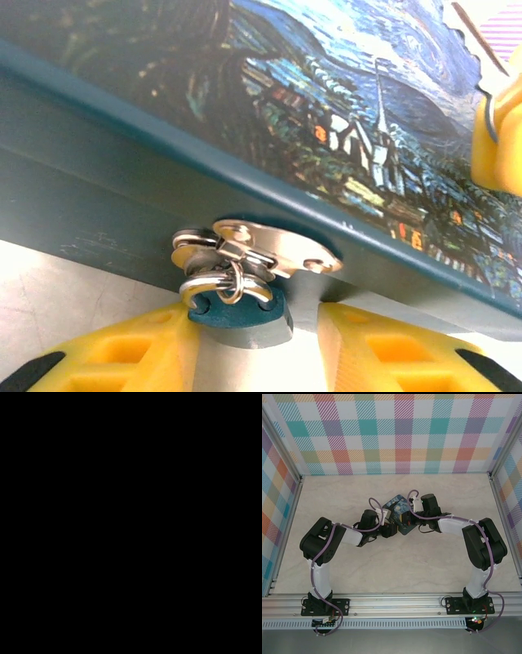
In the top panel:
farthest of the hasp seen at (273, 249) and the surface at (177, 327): the surface at (177, 327)
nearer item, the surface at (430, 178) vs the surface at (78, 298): the surface at (430, 178)
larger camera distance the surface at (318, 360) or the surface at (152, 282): the surface at (318, 360)
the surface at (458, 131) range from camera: 7.6 centimetres
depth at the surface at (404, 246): 5.0 centimetres
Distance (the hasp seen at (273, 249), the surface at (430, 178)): 3.4 centimetres
